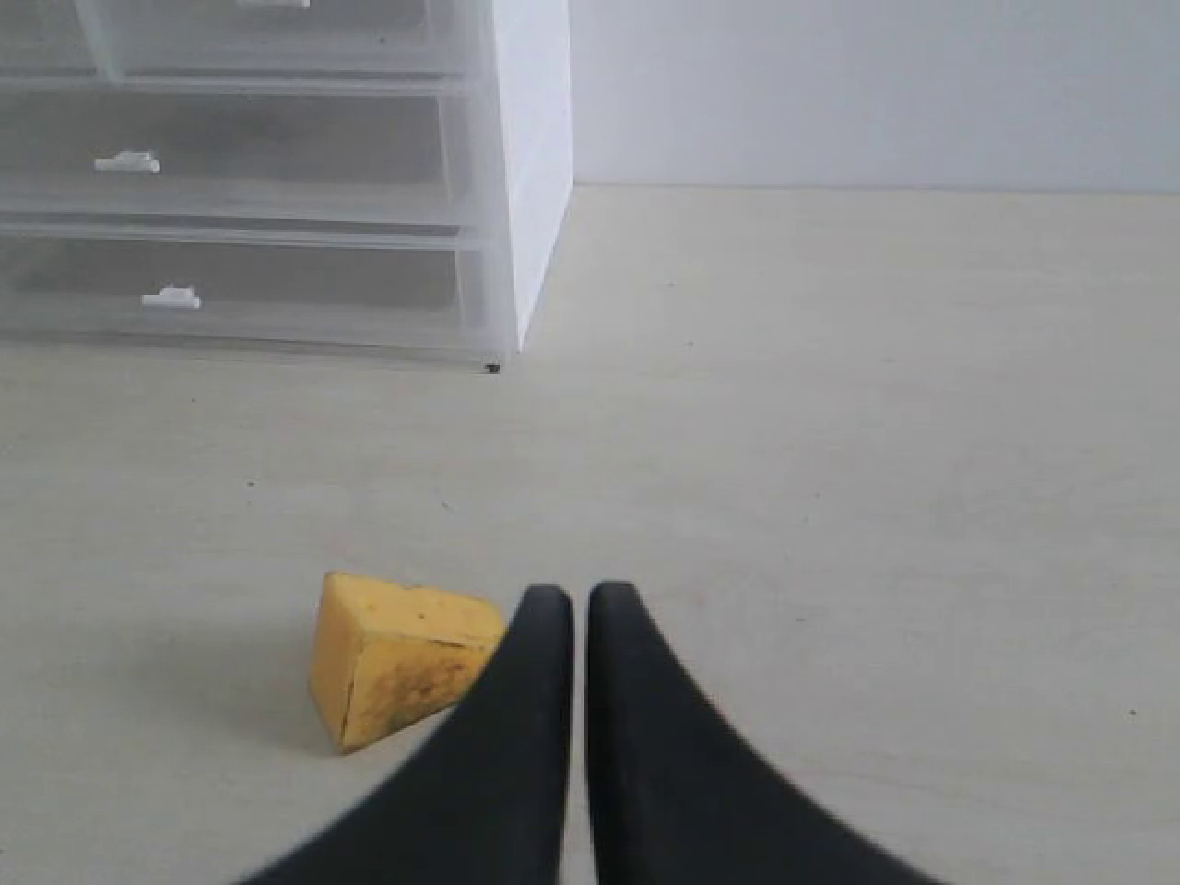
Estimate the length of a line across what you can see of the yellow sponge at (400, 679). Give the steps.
Physical size ≈ 4.7 cm
Endpoints: (391, 733), (417, 586)
Apparent size = √((417 − 391)² + (733 − 586)²) = 149 px
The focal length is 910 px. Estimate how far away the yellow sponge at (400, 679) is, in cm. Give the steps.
Depth = focal length × physical size / apparent size = 910 × 4.7 / 149 = 28.7 cm
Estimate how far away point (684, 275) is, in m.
0.559
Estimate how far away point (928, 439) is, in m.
0.420
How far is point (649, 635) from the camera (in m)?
0.102
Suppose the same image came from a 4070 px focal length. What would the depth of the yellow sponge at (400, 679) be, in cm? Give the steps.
Depth = focal length × physical size / apparent size = 4070 × 4.7 / 149 = 128.4 cm
